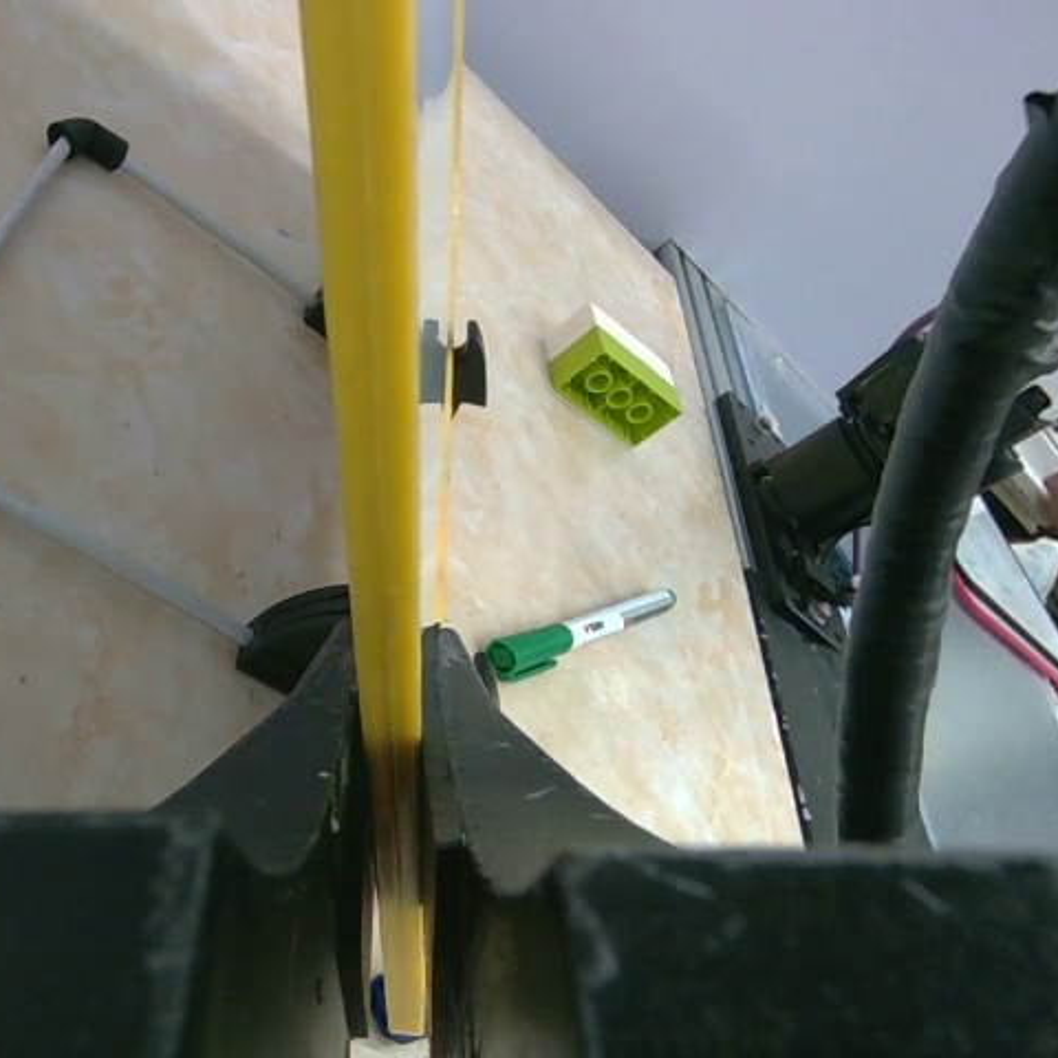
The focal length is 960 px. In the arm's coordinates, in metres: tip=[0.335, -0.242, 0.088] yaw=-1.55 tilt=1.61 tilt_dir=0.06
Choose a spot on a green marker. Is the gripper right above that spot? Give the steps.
Green marker: at (523, 655)
Going straight down, the gripper lands at: (153, 830)
Error right in the image ≈ 0.111 m
Error up in the image ≈ 0.092 m
Image right, in the arm's axes = (cos(yaw), sin(yaw)) = (cos(-1.55), sin(-1.55)) = (0.021, -1.000)
Image up, in the arm's axes = (-sin(yaw), cos(yaw)) = (1.000, 0.021)
Move = error right × image right + error up × image up = 0.111 × (0.021, -1.000) + 0.092 × (1.000, 0.021) = (0.094, -0.109) m
New position = tip + move = (0.335, -0.242) + (0.094, -0.109) = (0.429, -0.351) m
Length of the move = √(0.094² + (-0.109)²) = 0.144 m
Lined up (within 0.02 m)? 0.144 ≥ 0.02, so no
